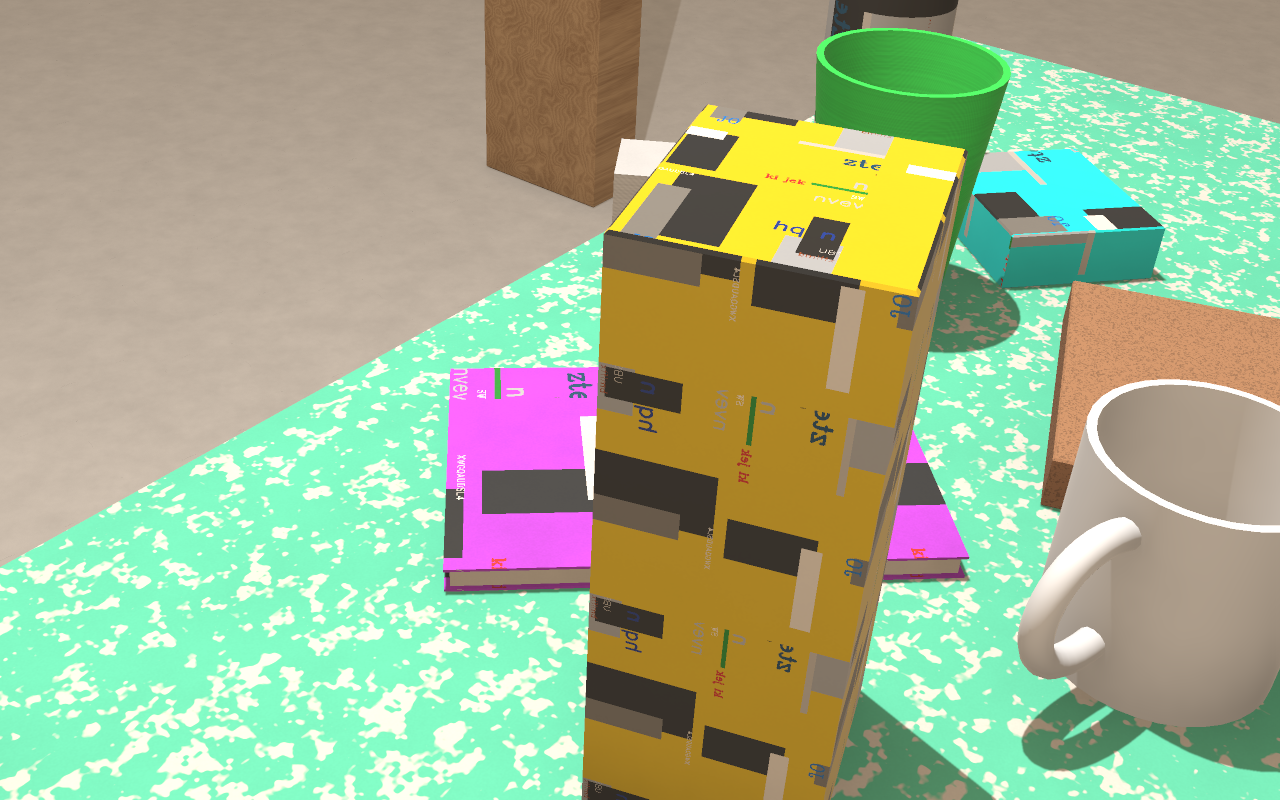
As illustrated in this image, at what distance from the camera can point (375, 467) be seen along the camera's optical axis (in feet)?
1.63

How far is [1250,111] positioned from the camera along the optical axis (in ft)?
10.64

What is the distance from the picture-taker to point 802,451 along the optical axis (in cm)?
28.7

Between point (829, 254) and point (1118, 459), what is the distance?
0.21 m

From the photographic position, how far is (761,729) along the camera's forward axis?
33.5 centimetres

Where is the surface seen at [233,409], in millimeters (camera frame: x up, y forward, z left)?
(-14, 2035, 605)

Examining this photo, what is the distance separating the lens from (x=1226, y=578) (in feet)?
1.24

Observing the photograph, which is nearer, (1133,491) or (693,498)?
(693,498)

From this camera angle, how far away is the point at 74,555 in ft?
1.48

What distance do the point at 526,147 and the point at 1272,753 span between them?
2.39m

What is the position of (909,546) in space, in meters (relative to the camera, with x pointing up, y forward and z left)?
(-0.049, 0.461, -0.091)

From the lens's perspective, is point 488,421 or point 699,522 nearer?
point 699,522

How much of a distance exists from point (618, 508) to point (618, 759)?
8.3 cm

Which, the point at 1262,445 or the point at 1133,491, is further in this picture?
the point at 1262,445

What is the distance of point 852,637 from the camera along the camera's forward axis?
31.0cm

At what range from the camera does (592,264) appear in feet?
2.07

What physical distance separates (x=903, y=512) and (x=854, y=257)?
22.2cm

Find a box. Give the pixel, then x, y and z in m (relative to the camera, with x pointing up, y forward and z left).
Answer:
[753, 448], at (-0.010, 0.291, -0.024)
